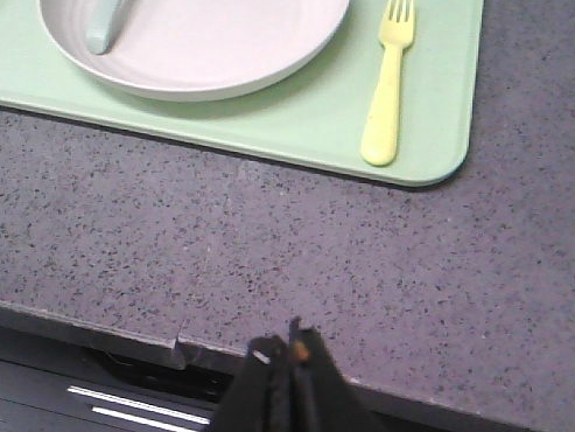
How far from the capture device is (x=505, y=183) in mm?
360

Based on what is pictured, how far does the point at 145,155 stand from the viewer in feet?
1.216

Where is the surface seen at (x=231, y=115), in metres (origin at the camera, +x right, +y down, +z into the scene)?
(-0.038, -0.068, 0.387)

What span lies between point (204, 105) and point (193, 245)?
0.108m

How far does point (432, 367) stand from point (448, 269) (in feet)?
0.193

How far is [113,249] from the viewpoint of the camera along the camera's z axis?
333 millimetres

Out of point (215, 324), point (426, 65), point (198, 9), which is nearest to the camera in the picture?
point (215, 324)

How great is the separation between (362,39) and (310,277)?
199 millimetres

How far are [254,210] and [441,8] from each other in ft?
0.749

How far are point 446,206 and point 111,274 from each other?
0.202 metres

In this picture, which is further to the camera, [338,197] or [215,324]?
[338,197]

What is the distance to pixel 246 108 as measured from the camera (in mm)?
390

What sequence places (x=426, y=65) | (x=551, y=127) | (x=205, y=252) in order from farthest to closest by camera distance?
1. (x=426, y=65)
2. (x=551, y=127)
3. (x=205, y=252)

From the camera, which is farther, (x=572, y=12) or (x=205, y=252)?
(x=572, y=12)

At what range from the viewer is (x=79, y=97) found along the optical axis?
1.293ft

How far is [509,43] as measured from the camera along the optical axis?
427mm

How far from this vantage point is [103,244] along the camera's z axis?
33.5cm

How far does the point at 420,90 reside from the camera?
15.72 inches

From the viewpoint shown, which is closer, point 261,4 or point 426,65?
point 426,65

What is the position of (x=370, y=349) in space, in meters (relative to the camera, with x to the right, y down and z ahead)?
(0.043, 0.070, 0.302)

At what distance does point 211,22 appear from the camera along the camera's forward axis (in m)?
0.434

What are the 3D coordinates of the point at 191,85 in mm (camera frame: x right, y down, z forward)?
(-66, -90, 399)

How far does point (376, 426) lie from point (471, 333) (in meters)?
0.245
